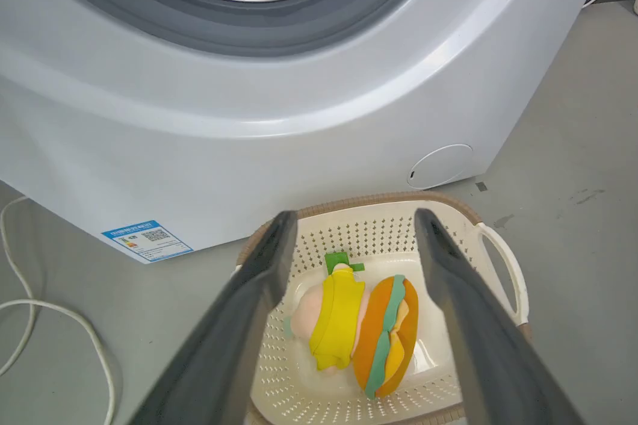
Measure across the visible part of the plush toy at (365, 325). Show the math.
Actual size ≈ 15.7 cm
Edge pixels: (305, 292), (412, 351)
Size in the image = √((412 − 305)² + (351 − 292)²) = 122 px
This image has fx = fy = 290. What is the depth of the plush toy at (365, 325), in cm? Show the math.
Distance = focal length × actual size / size in the image = 290 × 15.7 / 122 = 37.3 cm
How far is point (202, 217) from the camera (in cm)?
40.2
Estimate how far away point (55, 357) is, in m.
0.42
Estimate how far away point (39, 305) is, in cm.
45.7
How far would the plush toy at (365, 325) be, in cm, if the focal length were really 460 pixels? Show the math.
Distance = focal length × actual size / size in the image = 460 × 15.7 / 122 = 59.2 cm
